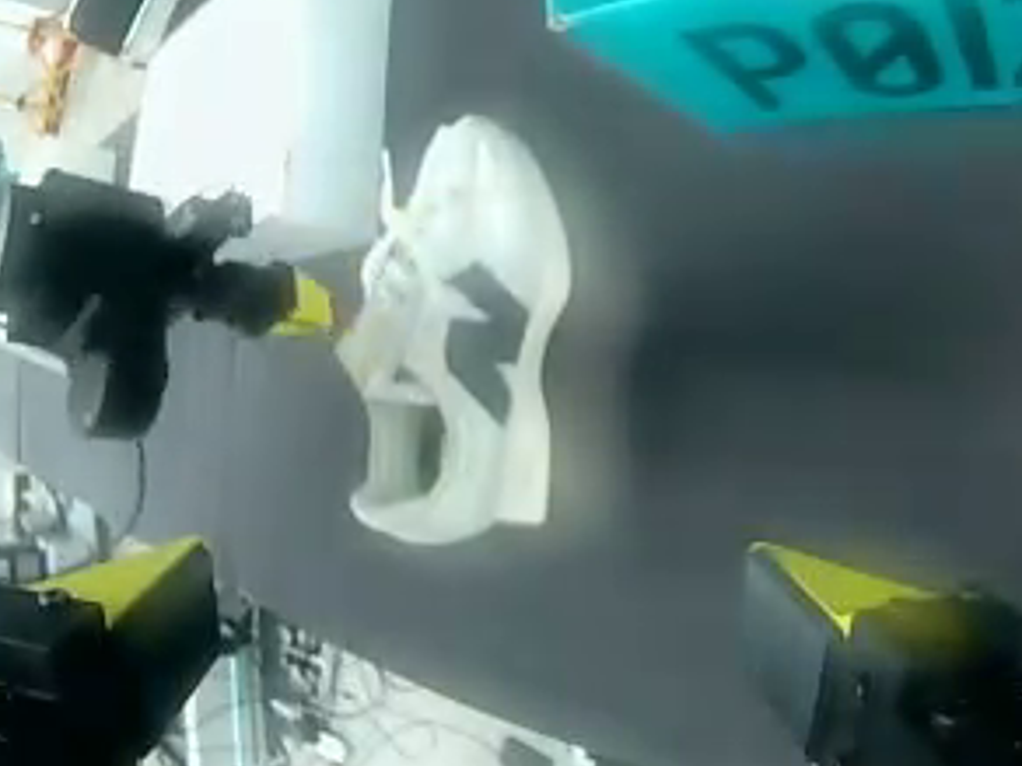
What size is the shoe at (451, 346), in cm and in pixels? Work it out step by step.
Physical size ≈ 28.2 cm
Endpoints: (432, 545), (474, 117)
Size in the image = √((474 − 432)² + (545 − 117)²) = 430 px
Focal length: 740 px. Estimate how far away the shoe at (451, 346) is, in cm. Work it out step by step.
Depth = focal length × physical size / size in the image = 740 × 28.2 / 430 = 48.5 cm
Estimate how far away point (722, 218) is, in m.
0.42
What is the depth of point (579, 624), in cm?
44.7
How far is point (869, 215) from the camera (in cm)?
35.7
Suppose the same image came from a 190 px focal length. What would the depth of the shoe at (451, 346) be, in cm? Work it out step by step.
Depth = focal length × physical size / size in the image = 190 × 28.2 / 430 = 12.5 cm
